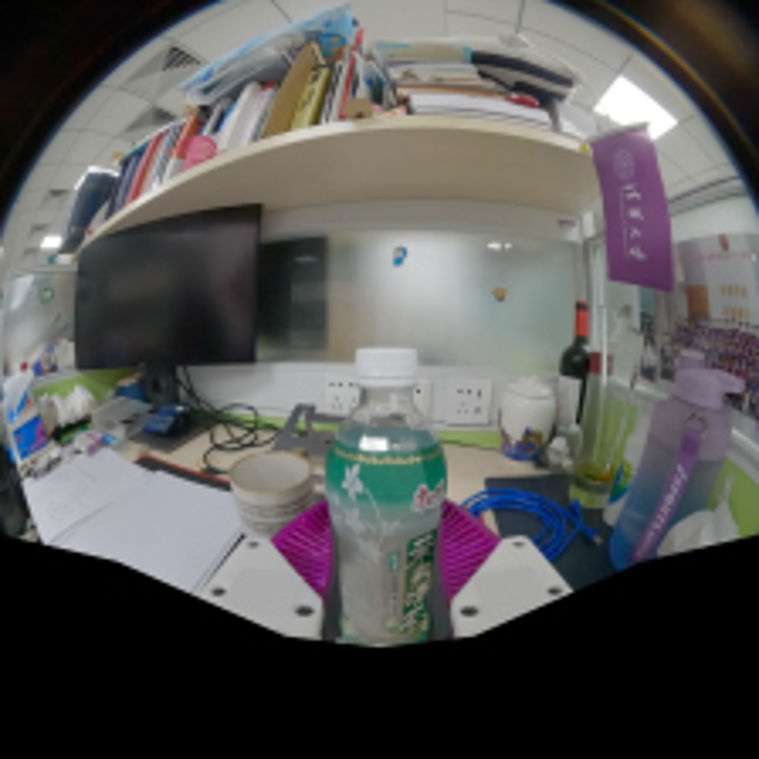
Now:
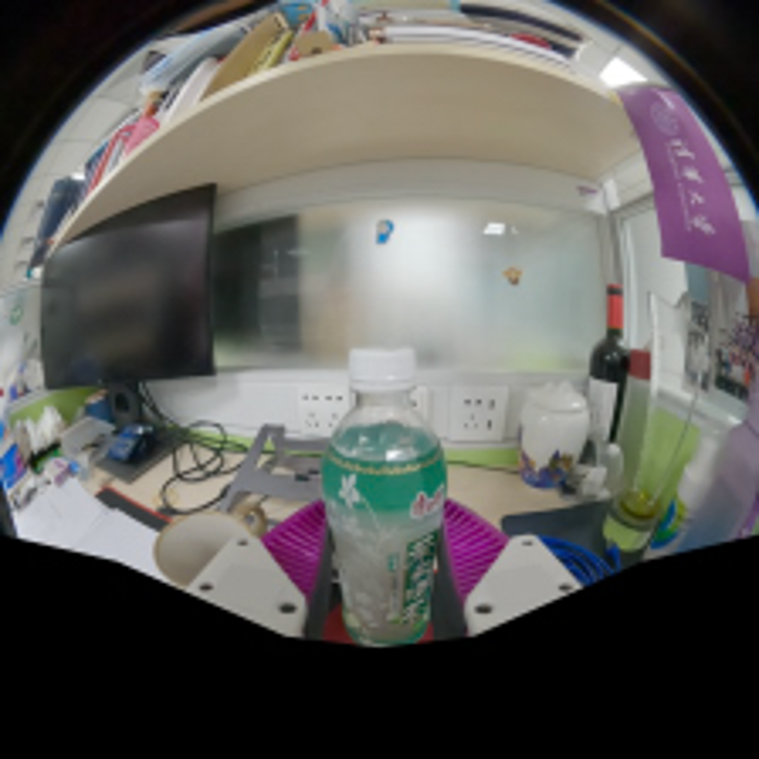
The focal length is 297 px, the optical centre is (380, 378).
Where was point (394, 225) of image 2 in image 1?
[408, 251]
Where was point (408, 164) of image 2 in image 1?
[420, 201]
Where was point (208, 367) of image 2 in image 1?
[251, 355]
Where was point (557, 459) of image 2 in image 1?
[528, 434]
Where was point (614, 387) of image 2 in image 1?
[579, 383]
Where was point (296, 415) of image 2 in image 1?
[323, 399]
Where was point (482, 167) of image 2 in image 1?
[480, 205]
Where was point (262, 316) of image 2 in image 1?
[296, 318]
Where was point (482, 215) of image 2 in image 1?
[478, 245]
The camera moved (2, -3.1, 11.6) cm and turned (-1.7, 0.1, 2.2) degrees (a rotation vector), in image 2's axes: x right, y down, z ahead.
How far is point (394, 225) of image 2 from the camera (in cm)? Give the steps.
Match in image 1: (408, 251)
Lens distortion: too large to triangulate
Estimated depth ≈ 39.9 cm
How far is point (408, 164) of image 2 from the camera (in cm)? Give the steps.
Match in image 1: (420, 201)
Lens distortion: too large to triangulate
Estimated depth ≈ 35.0 cm
